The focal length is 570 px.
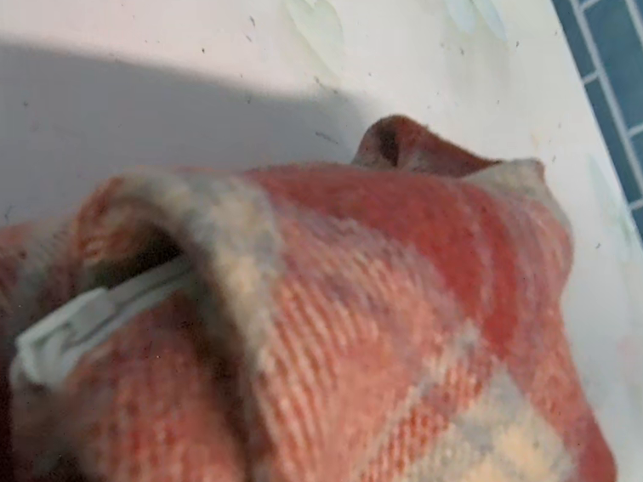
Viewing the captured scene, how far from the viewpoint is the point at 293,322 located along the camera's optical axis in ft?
0.237

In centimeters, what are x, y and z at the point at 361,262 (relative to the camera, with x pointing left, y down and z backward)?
(-0.6, 0.4, -8.8)

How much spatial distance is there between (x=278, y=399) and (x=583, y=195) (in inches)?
16.05

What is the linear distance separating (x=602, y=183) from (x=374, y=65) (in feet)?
0.997

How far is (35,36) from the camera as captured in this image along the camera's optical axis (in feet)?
0.427

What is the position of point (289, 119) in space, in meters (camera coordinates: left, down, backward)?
(0.012, -0.036, -0.192)

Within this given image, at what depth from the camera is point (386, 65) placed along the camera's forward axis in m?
0.260

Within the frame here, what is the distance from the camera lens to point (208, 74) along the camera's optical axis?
0.557 feet

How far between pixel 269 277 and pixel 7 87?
0.085 metres

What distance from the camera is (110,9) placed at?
15.0 centimetres

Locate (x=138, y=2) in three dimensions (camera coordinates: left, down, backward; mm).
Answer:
(51, -60, -158)

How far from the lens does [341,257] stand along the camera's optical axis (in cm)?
8.6

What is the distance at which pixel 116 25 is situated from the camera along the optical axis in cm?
14.9

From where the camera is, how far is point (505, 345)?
124 mm

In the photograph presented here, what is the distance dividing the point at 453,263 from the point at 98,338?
69 millimetres

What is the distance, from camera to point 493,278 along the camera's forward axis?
12.3cm

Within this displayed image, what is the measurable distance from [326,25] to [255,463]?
19.5cm
